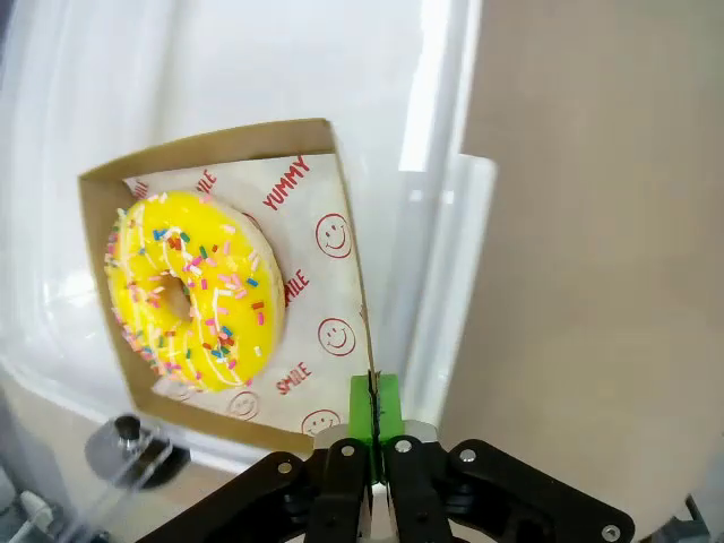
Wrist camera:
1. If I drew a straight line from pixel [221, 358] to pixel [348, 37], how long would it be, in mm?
154 mm
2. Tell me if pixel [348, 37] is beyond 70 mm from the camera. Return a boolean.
true
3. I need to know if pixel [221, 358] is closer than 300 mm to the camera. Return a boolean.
true
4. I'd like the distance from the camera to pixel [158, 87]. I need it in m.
0.178 m
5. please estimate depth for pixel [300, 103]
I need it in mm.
176 mm
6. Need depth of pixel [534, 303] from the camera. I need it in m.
0.198 m
